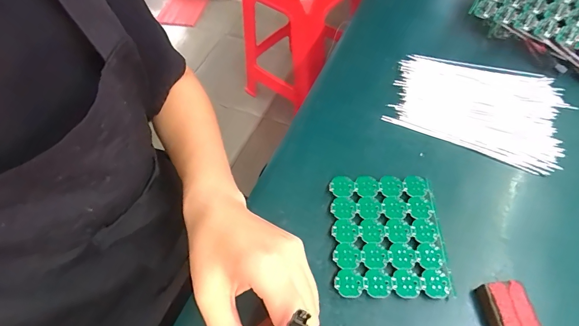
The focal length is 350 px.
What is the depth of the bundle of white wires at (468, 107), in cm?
37.8
